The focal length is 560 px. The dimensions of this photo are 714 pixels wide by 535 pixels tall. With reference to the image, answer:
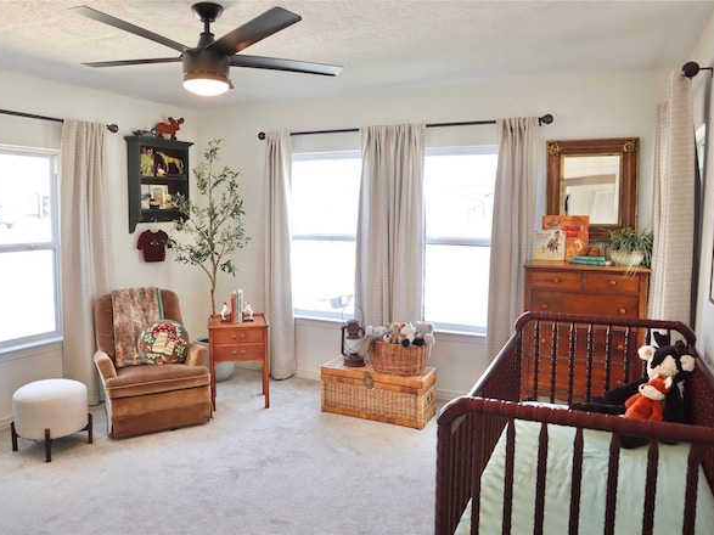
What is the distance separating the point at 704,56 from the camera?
8.86 ft

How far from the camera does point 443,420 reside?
1412 mm

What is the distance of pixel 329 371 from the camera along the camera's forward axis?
400cm

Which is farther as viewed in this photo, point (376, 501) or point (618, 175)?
point (618, 175)

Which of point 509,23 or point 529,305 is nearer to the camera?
point 509,23

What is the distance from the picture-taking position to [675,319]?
2552mm

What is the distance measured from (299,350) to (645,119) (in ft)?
10.5

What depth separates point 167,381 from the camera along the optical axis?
3.61 metres

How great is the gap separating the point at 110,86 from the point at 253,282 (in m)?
1.97

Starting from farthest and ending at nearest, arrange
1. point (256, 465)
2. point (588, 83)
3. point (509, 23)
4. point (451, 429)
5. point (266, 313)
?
point (266, 313)
point (588, 83)
point (256, 465)
point (509, 23)
point (451, 429)

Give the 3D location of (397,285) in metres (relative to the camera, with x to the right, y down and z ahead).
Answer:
(0.31, 0.14, 4.33)

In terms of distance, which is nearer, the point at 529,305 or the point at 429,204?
the point at 529,305

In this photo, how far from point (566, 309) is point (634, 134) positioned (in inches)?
50.8

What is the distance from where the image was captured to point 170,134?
4.81 m

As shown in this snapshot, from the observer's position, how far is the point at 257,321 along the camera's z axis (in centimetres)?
422

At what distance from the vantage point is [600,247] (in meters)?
3.79

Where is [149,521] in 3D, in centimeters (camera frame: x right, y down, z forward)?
(-98, 119, 262)

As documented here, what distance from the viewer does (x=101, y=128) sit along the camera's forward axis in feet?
13.8

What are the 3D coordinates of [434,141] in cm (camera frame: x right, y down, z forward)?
(59, -96, 426)

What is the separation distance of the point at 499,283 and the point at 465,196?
75cm

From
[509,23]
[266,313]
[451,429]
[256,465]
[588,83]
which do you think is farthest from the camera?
[266,313]

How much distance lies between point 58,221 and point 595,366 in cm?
377

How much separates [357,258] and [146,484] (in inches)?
88.7
